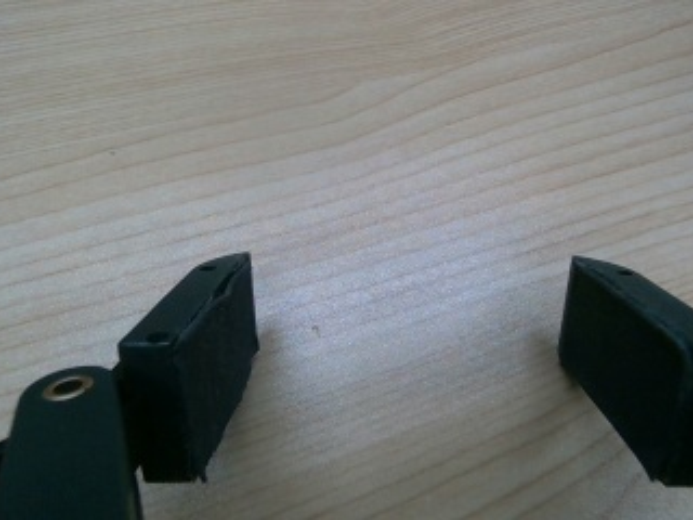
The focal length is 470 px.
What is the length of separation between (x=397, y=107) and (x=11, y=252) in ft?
0.37

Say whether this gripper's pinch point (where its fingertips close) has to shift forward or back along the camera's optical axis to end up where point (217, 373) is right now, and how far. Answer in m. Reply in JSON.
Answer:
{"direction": "back", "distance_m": 0.036}

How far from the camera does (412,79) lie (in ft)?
0.50

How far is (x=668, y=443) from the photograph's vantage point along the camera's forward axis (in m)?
0.06

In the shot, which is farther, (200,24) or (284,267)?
(200,24)

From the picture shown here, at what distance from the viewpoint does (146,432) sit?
68mm

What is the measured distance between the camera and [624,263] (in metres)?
0.12

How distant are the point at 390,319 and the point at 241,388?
38 millimetres

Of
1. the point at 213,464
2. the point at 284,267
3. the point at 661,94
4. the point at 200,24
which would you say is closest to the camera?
the point at 213,464

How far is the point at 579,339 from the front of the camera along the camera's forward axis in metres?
0.09

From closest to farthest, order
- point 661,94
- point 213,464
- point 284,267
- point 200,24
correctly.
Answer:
1. point 213,464
2. point 284,267
3. point 661,94
4. point 200,24

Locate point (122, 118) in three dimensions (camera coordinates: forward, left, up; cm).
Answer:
(14.6, 6.8, 4.3)

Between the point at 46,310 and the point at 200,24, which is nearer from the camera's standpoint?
the point at 46,310

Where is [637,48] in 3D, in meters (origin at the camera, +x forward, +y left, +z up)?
(0.156, -0.100, 0.073)

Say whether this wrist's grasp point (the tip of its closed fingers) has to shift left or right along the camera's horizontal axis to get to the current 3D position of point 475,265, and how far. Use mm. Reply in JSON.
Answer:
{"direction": "right", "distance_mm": 19}

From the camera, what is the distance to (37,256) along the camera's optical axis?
12.2 centimetres

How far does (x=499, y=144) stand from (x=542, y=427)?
80 millimetres

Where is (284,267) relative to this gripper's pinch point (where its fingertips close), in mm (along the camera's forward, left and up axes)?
(6, 29, 6)

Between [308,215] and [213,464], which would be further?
[308,215]

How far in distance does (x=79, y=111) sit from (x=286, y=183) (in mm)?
72

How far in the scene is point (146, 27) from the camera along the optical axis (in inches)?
6.55

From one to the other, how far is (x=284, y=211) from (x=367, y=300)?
0.111ft

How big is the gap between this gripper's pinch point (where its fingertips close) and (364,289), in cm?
1.0

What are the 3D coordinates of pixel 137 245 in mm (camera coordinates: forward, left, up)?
(123, 54, 4)

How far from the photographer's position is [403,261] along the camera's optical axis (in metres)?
0.12

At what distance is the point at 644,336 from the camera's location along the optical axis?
0.224ft

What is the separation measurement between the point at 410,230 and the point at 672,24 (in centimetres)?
13.1
